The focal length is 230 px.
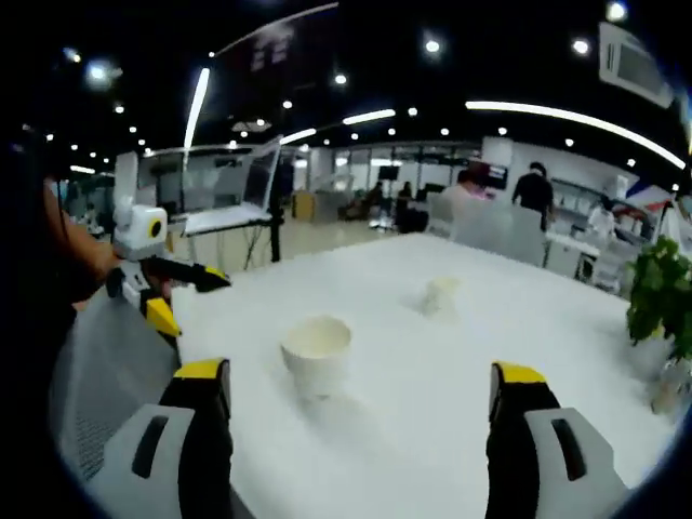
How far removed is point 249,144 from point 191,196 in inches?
84.38

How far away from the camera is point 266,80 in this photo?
253.1cm

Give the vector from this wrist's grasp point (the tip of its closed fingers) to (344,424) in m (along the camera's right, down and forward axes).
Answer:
(-0.026, 0.130, 0.089)

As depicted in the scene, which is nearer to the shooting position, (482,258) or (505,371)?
(505,371)

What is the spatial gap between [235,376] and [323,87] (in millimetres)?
4239

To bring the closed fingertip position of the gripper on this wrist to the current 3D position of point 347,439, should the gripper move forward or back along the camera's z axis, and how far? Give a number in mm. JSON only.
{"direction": "forward", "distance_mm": 69}

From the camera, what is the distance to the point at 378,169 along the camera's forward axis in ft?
16.281

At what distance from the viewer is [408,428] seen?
8.32 inches

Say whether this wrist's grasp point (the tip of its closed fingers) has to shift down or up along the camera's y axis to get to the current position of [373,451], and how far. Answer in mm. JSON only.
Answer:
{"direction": "down", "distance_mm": 144}

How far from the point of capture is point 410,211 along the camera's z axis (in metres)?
4.651

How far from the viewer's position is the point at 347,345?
0.203 metres

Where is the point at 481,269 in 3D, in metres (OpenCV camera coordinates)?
(0.458, 0.023, 0.757)

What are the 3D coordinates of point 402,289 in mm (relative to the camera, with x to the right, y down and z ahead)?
(118, 66, 581)

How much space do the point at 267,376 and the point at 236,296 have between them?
26.7 centimetres

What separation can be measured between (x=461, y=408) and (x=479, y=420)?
0.032m

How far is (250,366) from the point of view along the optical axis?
28.8 centimetres

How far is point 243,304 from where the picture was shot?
0.451 m

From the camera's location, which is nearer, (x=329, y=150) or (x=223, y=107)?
(x=223, y=107)

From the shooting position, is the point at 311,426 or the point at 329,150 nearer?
the point at 311,426

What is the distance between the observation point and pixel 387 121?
16.293 ft

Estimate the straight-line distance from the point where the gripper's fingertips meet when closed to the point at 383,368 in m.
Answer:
0.212

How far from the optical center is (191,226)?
544mm

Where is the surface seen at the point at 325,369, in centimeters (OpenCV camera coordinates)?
(-2.8, 9.4, 18.8)

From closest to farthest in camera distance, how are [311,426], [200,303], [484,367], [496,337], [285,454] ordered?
[285,454] → [311,426] → [484,367] → [496,337] → [200,303]

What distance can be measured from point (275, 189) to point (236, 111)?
4.571 metres

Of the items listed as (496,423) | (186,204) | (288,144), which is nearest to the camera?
(496,423)

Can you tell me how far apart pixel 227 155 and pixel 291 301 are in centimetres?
641.8
